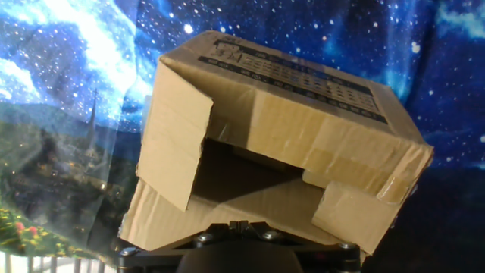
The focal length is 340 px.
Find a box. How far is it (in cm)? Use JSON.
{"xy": [246, 98], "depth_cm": 24.6}
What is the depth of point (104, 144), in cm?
44.7
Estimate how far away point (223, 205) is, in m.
0.290
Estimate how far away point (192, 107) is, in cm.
22.9
